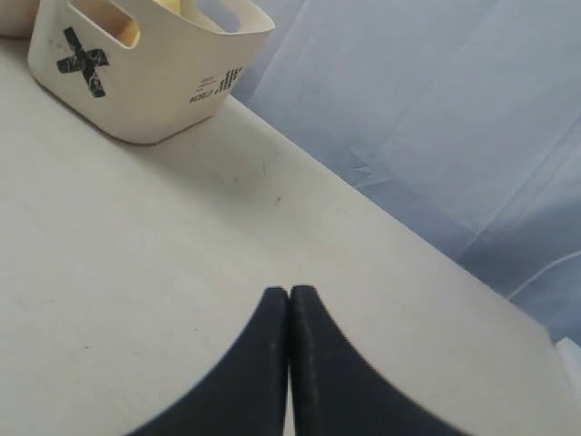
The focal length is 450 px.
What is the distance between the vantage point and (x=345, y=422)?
6.1cm

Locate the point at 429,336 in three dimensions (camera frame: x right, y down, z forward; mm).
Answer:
(149, 145, 476)

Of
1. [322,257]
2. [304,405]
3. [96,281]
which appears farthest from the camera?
[322,257]

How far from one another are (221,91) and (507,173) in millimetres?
476

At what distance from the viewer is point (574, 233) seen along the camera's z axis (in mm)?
713

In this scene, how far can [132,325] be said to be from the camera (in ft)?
0.97

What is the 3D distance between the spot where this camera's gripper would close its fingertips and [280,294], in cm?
1.3

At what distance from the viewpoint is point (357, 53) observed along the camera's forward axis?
0.73 metres

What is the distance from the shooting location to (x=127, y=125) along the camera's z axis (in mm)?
430

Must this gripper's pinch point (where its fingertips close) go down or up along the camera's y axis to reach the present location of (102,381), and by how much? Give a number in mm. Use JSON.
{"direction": "down", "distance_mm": 73}

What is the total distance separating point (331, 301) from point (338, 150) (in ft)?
1.37

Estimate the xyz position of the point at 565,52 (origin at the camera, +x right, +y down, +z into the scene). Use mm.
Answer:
(388, -207, 636)

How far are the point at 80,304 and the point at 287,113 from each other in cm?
58.2

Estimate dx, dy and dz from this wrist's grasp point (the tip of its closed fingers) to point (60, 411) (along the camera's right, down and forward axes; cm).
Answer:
(-11.9, 8.0, 11.6)

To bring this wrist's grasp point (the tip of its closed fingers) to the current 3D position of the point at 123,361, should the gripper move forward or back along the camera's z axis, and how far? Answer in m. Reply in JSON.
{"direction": "forward", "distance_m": 0.155}

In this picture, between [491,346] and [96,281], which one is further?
[491,346]

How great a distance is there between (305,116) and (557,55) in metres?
0.39

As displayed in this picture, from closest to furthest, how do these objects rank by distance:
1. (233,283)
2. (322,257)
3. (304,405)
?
(304,405), (233,283), (322,257)

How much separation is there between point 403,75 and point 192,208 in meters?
0.46

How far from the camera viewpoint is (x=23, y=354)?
0.814ft

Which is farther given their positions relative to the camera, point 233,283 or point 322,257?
point 322,257

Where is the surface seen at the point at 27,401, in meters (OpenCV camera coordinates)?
(-0.135, 0.104, 0.232)

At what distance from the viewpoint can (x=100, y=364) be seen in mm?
267

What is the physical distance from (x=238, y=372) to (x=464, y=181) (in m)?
0.73

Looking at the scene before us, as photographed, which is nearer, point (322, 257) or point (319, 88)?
point (322, 257)

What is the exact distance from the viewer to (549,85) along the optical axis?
0.66 meters

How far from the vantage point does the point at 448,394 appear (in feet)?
1.37
